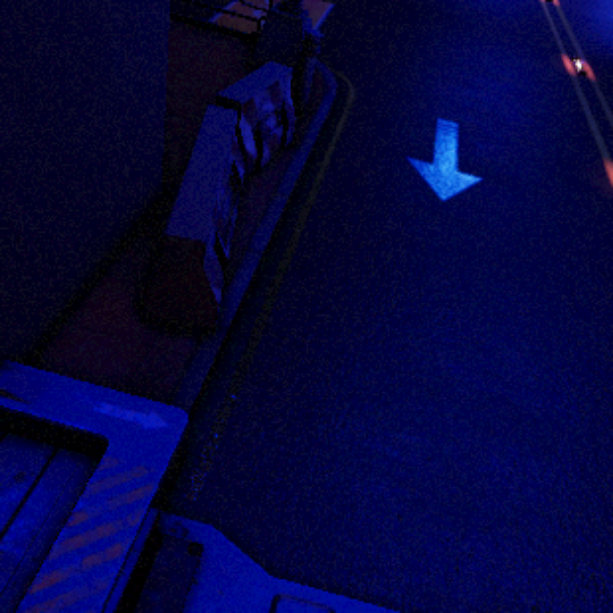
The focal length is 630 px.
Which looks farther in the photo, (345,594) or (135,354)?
(135,354)

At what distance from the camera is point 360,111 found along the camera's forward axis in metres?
10.4

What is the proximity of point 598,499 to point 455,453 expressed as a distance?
3.90 feet

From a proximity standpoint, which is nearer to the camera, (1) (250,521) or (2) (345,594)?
(2) (345,594)

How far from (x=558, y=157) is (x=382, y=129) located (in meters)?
3.04

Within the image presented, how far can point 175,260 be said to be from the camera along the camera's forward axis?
4.83 meters

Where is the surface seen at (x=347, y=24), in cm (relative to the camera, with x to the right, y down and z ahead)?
(87, -590, 1408)

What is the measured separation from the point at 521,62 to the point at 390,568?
13453mm

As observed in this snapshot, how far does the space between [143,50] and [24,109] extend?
72.4 inches

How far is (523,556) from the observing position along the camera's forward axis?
436 cm

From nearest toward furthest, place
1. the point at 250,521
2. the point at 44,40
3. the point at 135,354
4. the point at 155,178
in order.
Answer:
the point at 44,40, the point at 250,521, the point at 135,354, the point at 155,178

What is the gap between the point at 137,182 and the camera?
6.01 meters

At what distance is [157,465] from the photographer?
152 inches

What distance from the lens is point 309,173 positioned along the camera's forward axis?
835 cm

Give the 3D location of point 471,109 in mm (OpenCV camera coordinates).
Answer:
(2920, -3410, 11542)

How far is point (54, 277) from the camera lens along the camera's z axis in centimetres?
474

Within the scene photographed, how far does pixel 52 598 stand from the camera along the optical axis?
310 cm

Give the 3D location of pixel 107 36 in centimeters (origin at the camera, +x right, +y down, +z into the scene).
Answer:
(-140, -187, 467)

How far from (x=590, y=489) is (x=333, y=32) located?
1108cm

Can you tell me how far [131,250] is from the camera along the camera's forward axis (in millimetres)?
5964

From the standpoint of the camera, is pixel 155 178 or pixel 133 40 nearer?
pixel 133 40

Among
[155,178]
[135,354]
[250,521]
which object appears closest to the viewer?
[250,521]

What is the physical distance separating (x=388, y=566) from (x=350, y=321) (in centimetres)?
256
